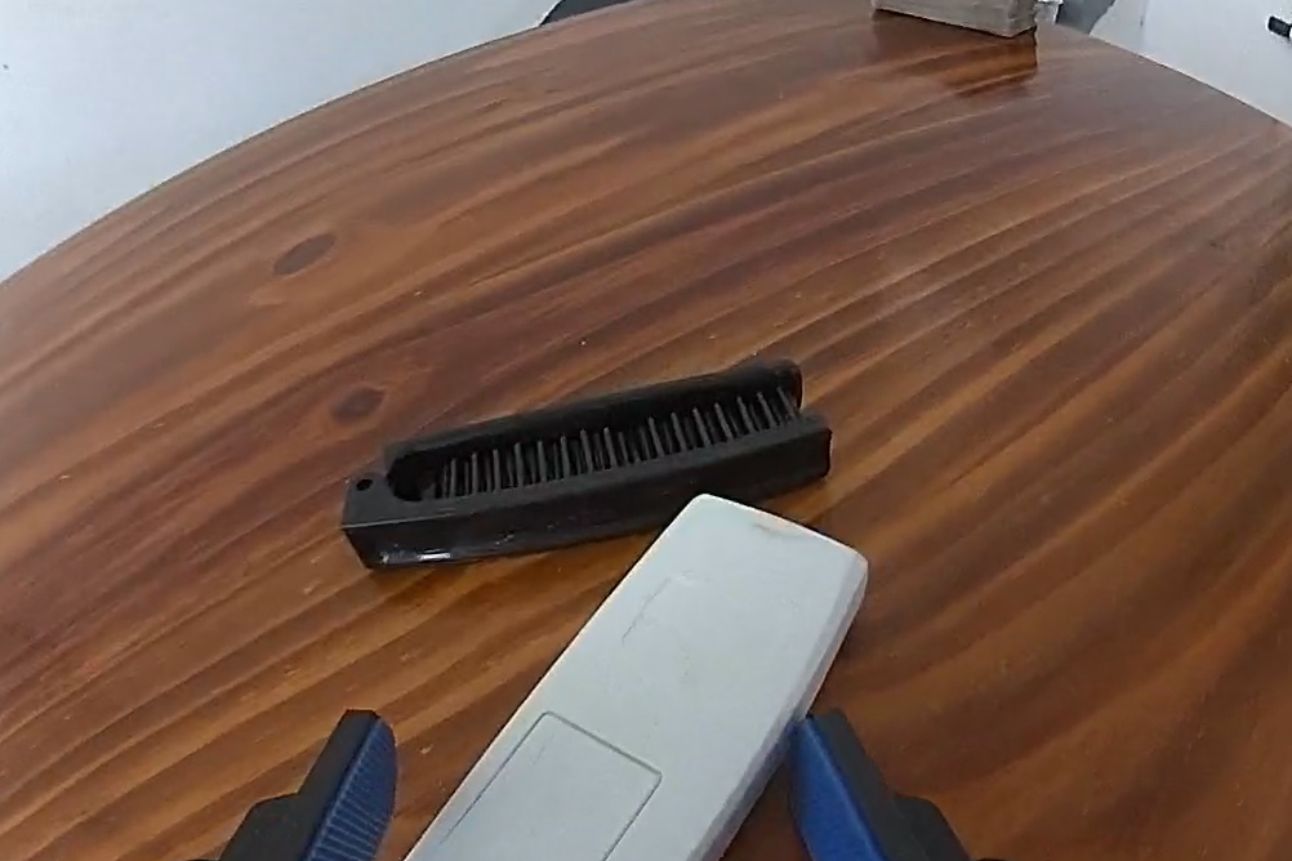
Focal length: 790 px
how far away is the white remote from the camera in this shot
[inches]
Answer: 4.3 in
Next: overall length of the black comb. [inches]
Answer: 4.0 in
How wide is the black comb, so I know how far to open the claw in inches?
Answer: 1.2 in
